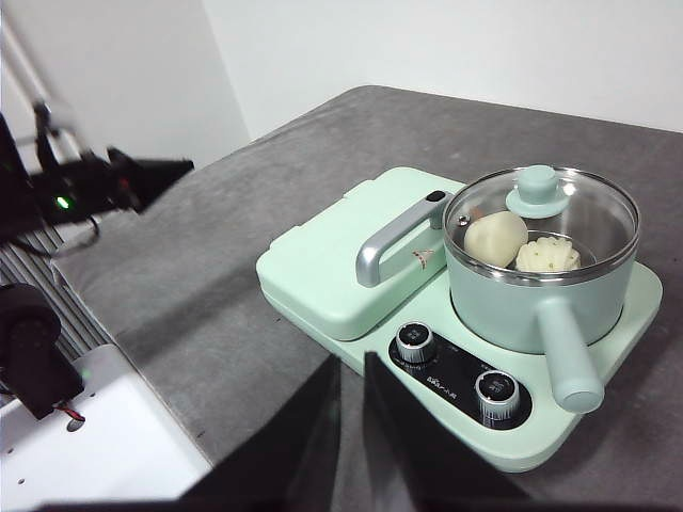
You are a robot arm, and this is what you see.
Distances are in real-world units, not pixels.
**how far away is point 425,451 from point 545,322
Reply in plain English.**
Straight line: 318 mm.

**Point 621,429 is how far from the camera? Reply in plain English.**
The depth is 402 mm.

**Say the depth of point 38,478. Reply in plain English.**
Depth: 475 mm.

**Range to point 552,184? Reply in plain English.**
384 mm or so.

